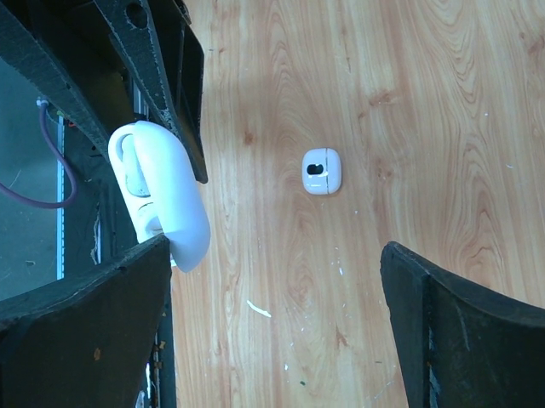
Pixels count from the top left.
From the camera, how far is pixel (53, 236) in cm? No need to be exact. Tell me briefly. -> Roughly 51cm.
For this image, is the camera closer to pixel (458, 371) or not, when compared with pixel (130, 65)? -> yep
Looking at this photo, what's the depth of pixel (133, 160) in cm? No need to be exact. Tell me briefly. -> It's roughly 16cm from the lens.
Compute the depth of pixel (487, 320) in camera coordinates. Report lengths in cm. No need to be exact. Tell me briefly. -> Roughly 7cm from the viewpoint.
How far back from the lens is pixel (457, 91) in cm? No need to be exact. Tell me briefly. -> Pixel (457, 91) sits about 41cm away.
